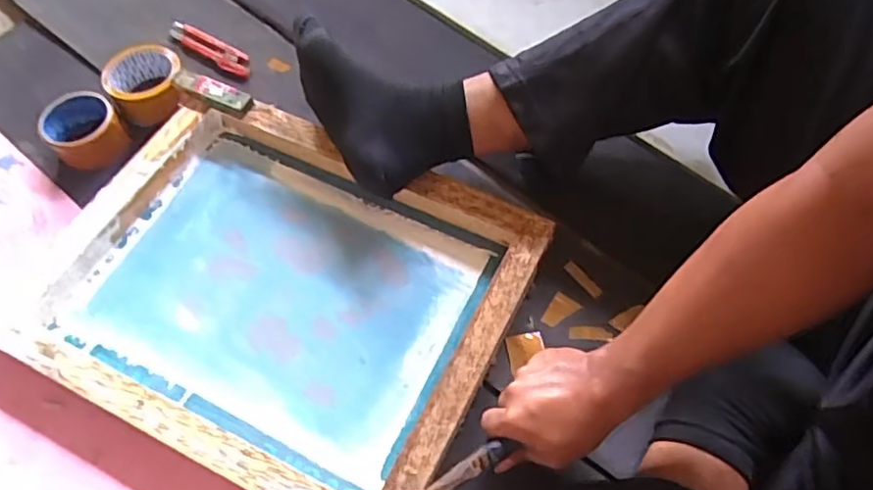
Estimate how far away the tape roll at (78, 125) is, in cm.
74.9
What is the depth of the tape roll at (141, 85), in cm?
78.5
